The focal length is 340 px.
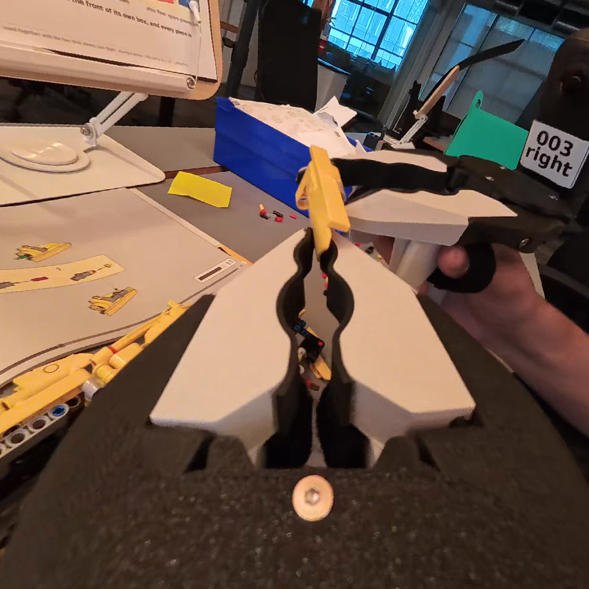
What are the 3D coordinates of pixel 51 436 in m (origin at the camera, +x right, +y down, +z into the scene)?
(-0.113, 0.065, 0.176)

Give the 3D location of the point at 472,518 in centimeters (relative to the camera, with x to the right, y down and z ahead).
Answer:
(2.5, 3.1, 4.9)

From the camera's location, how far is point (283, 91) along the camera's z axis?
129.6 centimetres

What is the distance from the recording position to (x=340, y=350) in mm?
79

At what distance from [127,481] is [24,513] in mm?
14

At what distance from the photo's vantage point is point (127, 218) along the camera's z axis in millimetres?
372

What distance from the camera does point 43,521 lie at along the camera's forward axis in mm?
57

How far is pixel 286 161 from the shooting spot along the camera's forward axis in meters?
0.499

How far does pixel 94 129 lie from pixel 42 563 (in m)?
0.524

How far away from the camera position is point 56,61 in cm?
26.8

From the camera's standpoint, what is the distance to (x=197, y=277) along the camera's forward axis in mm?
337

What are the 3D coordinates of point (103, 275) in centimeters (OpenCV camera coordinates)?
(-15.8, -1.8, 29.7)

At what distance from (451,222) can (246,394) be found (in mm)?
121

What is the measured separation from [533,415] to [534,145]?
205mm

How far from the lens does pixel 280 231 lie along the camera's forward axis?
467 mm

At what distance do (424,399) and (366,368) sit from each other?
1.3 centimetres

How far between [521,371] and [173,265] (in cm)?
33.5

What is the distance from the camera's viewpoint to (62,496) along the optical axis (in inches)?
2.35
